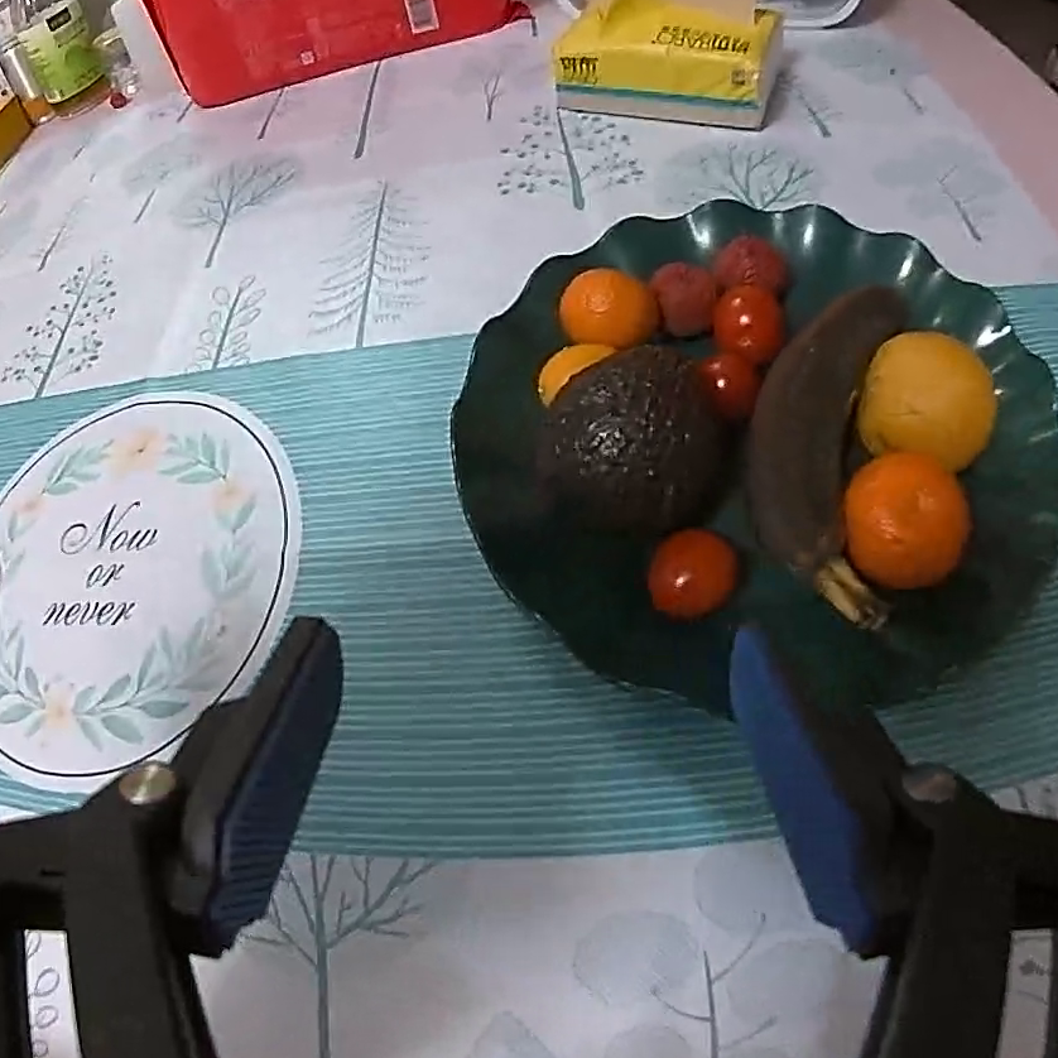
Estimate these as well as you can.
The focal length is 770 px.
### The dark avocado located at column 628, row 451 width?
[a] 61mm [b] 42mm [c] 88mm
a

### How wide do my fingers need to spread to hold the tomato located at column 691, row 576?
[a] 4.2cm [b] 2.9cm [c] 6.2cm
b

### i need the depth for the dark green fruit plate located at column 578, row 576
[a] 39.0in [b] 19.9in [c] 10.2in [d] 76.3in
c

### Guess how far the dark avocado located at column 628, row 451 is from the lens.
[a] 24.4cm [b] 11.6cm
a

